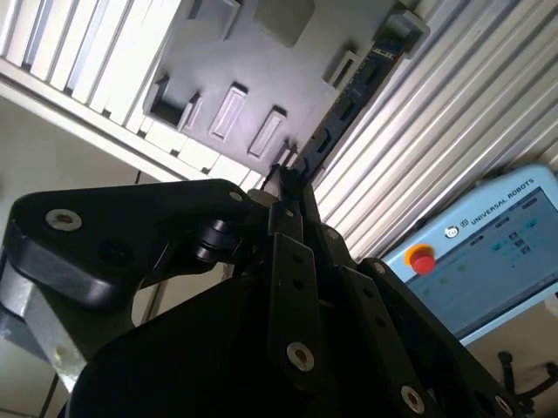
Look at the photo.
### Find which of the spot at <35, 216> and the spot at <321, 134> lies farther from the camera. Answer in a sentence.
The spot at <321, 134> is deeper.

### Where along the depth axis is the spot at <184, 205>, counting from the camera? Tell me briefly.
Approximately 0.095 meters.

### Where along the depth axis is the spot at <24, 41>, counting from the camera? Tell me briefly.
Roughly 0.323 meters from the viewpoint.

